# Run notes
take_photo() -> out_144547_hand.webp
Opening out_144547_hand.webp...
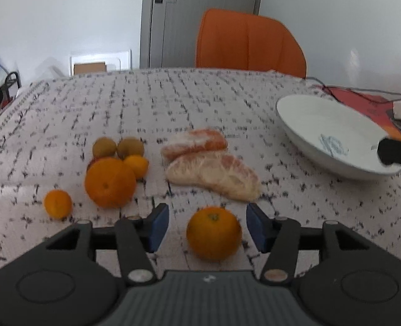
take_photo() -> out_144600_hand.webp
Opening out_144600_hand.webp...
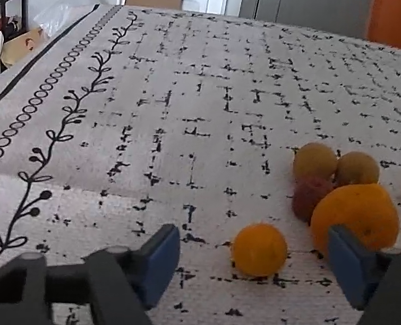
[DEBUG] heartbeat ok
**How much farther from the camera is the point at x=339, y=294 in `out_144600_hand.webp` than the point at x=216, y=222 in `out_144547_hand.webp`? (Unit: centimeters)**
3.7 cm

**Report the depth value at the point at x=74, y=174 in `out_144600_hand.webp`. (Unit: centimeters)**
21.4 cm

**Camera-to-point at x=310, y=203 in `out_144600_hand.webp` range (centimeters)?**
20.4 cm

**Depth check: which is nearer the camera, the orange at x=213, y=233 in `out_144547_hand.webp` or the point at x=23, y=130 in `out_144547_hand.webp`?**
the orange at x=213, y=233 in `out_144547_hand.webp`

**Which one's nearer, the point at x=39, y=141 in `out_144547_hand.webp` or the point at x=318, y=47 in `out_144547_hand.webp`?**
the point at x=39, y=141 in `out_144547_hand.webp`

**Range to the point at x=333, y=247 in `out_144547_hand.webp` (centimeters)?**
7.1 cm

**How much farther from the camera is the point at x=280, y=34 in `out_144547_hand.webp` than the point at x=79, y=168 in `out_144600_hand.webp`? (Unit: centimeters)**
56.1 cm

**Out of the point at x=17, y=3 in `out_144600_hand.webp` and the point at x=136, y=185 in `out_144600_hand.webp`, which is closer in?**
the point at x=136, y=185 in `out_144600_hand.webp`

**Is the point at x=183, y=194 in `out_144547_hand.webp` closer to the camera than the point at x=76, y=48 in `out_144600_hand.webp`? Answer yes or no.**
yes

